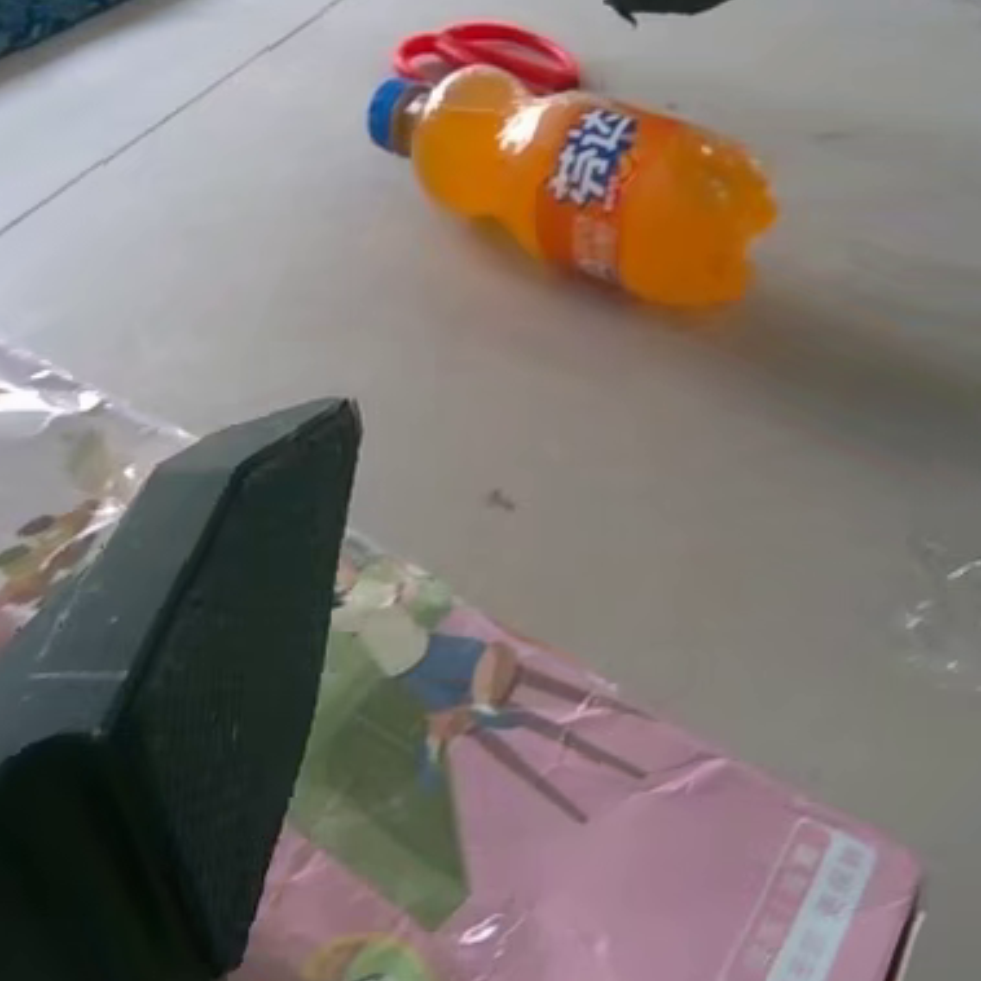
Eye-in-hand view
What is the position of the scissors expressed in the camera frame? Axes: x right, y down, z forward. Answer in m.

(-0.048, -0.163, 0.490)

Relative to the camera, where is the bottle? Axes are x right, y down, z forward; units are m.

(0.010, -0.056, 0.309)

